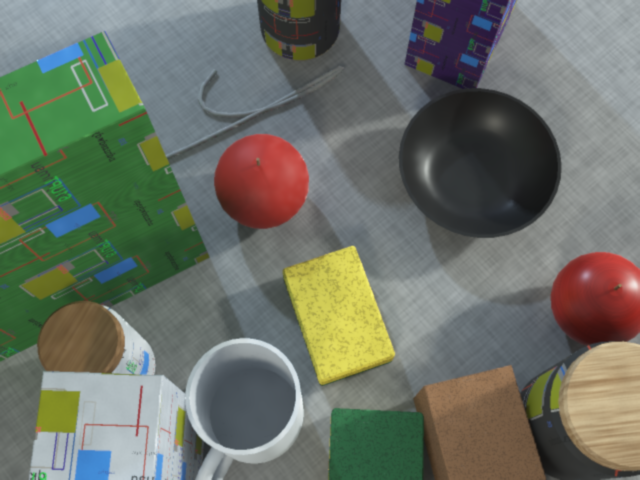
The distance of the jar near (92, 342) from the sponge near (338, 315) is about 196 millimeters.
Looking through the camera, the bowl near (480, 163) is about 725 millimeters away.
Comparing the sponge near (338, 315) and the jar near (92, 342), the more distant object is the sponge.
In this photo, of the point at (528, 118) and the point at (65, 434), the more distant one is the point at (528, 118).
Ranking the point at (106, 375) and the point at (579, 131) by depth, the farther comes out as the point at (579, 131).
